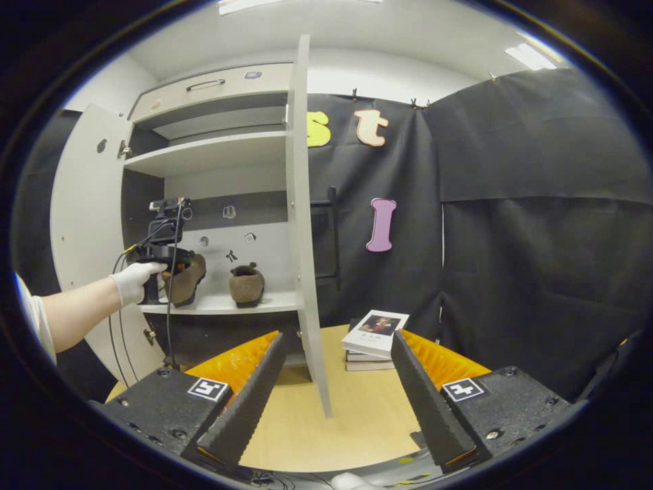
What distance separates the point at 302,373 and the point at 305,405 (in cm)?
15.5

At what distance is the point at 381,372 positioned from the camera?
1.916 feet

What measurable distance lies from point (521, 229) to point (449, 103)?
0.875m

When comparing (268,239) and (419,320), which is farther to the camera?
(419,320)

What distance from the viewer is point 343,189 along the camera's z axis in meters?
1.016

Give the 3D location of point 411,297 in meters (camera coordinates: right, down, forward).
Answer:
(0.480, 0.332, 1.128)

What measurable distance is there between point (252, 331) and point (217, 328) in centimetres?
14.4

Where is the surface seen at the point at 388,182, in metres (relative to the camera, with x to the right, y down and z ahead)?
(0.312, -0.368, 1.042)

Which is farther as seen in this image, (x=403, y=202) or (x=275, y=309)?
(x=403, y=202)

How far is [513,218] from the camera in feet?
2.170

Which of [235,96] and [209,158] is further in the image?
[209,158]

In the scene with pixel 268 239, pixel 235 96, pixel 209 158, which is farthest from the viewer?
pixel 268 239

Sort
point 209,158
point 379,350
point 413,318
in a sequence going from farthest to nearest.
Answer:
point 413,318 > point 379,350 > point 209,158

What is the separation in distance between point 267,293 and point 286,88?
2.101 feet

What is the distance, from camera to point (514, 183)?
622 mm

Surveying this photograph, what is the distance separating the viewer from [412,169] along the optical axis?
105.4cm

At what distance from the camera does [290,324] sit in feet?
2.332

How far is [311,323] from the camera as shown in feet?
0.795

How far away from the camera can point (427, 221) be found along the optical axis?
3.553ft

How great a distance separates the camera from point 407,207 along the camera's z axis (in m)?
1.067

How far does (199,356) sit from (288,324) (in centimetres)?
34.0

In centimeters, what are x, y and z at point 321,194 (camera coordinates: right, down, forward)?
(-2.5, -26.9, 100.7)

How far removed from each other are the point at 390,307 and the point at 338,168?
878 millimetres
